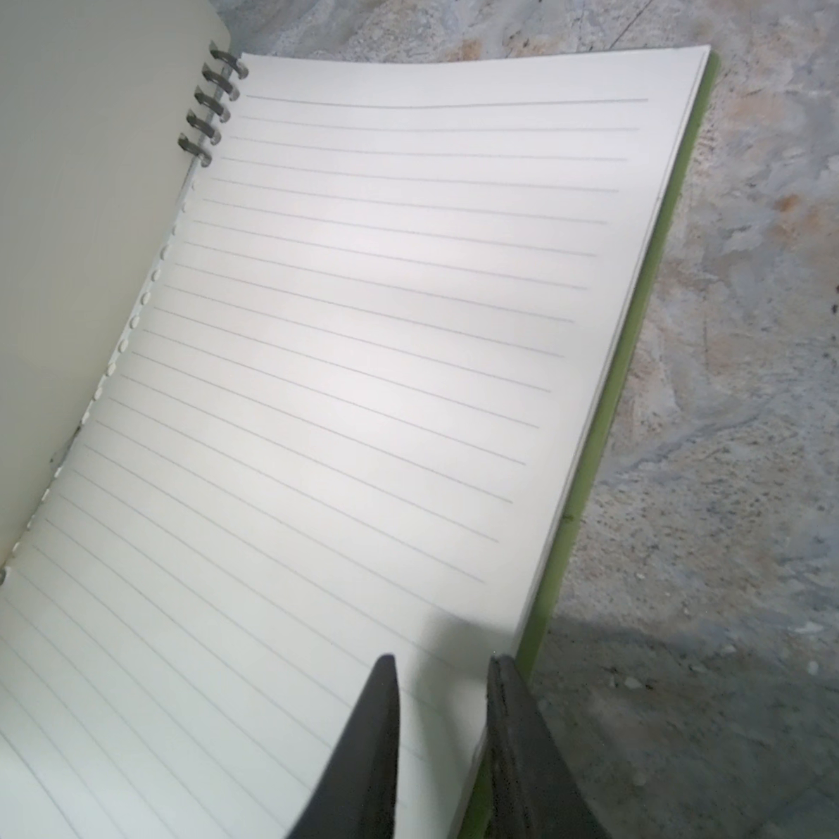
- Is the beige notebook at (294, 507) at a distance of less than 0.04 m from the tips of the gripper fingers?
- nope
